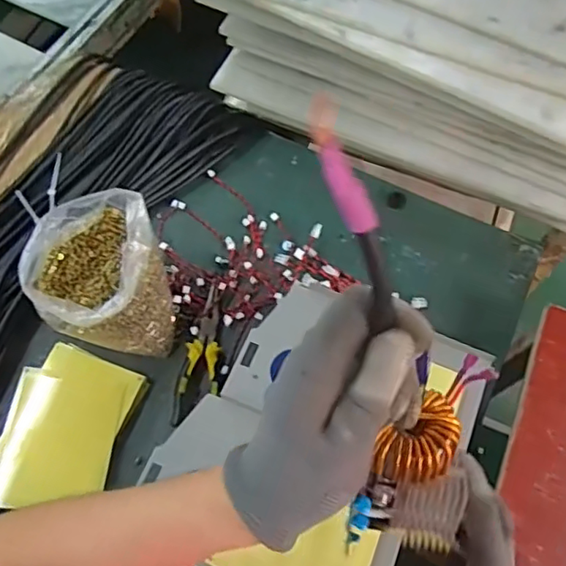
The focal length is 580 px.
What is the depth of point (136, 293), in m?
0.65
